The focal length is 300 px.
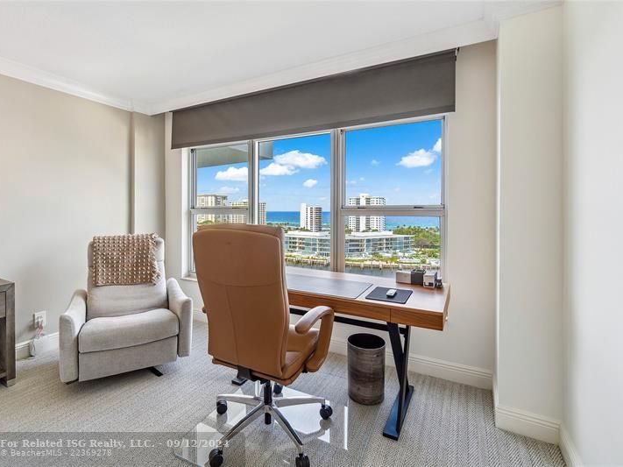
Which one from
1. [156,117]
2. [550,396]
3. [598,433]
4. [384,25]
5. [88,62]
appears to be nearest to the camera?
[598,433]

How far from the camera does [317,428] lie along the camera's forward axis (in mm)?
1758

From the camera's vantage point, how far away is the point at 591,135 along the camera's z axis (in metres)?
1.33

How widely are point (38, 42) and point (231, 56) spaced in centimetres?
137

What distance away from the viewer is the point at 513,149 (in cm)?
176

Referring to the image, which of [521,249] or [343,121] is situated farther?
[343,121]

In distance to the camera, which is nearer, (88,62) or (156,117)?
(88,62)

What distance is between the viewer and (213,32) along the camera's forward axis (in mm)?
2065

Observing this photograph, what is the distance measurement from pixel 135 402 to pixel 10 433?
0.61 m

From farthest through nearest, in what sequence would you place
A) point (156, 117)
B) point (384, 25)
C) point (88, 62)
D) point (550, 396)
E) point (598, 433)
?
point (156, 117), point (88, 62), point (384, 25), point (550, 396), point (598, 433)

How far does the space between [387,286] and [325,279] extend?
1.57ft

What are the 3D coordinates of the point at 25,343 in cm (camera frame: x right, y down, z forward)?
(-248, 95, 256)

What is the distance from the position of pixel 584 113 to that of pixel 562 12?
2.29 feet

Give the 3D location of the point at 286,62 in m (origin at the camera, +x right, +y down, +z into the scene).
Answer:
(-0.21, -1.41, 2.50)

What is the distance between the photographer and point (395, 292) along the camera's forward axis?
197 cm

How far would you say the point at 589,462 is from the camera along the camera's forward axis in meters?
1.33

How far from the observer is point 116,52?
2298mm

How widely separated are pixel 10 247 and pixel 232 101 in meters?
2.33

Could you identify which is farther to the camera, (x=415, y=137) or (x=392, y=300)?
(x=415, y=137)

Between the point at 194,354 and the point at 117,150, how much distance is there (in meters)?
2.32

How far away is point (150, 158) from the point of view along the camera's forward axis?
3.50 meters

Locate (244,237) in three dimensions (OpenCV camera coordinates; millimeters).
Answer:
(-305, 15, 1352)

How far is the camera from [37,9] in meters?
1.80
